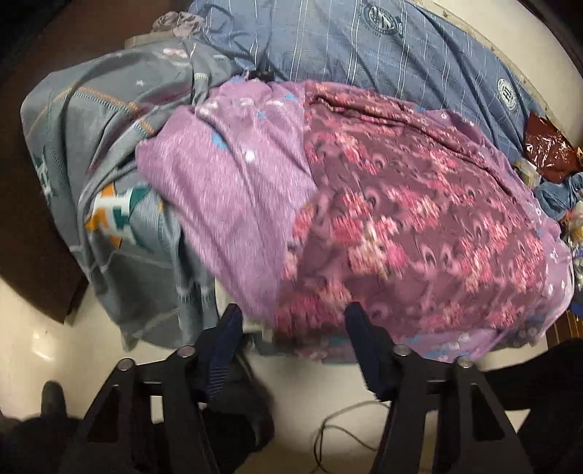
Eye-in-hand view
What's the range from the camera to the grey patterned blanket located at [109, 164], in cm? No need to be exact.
~17cm
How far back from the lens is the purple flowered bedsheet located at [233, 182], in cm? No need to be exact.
~18cm
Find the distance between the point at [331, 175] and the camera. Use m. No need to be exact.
~0.20m
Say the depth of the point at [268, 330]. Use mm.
~198mm
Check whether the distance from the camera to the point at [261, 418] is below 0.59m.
yes
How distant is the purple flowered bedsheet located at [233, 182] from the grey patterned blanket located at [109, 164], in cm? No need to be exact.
~14cm
